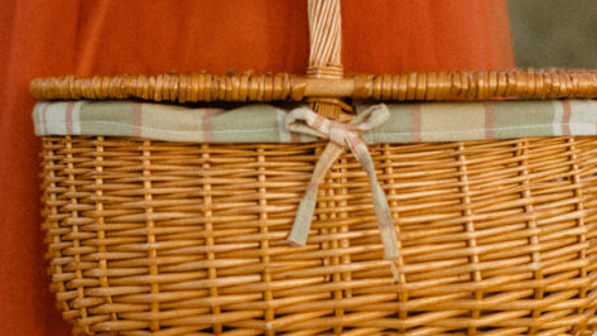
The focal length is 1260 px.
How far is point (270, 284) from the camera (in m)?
0.826
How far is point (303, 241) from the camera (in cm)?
81.4
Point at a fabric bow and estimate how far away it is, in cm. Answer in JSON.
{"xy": [331, 156], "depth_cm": 81.9}
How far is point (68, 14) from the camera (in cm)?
100.6
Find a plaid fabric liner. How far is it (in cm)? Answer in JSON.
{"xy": [390, 132], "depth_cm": 82.8}
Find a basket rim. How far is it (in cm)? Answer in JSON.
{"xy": [335, 89], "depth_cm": 82.6}
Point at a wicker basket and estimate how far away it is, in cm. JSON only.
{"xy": [342, 214], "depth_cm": 83.5}
